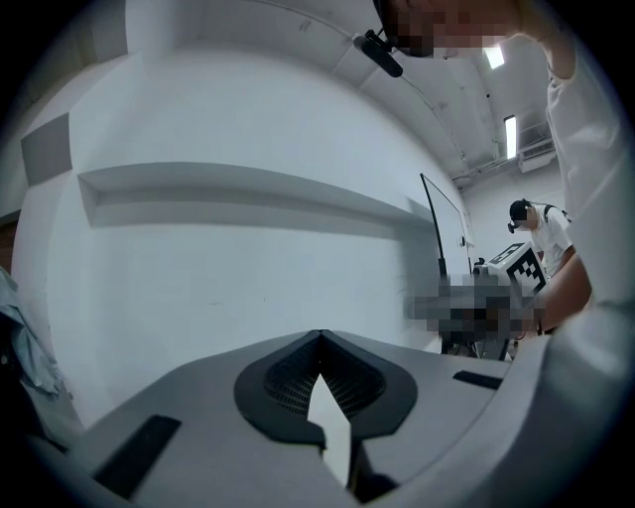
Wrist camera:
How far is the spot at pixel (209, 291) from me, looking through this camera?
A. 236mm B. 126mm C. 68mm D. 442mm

D

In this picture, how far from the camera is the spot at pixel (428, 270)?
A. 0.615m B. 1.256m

B

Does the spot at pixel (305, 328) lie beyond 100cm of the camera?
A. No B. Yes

A

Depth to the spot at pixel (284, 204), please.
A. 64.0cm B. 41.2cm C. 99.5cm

A

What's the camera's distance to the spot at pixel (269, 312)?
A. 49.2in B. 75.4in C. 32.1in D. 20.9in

D

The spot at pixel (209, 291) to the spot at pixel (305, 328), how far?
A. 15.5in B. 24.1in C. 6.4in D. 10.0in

A

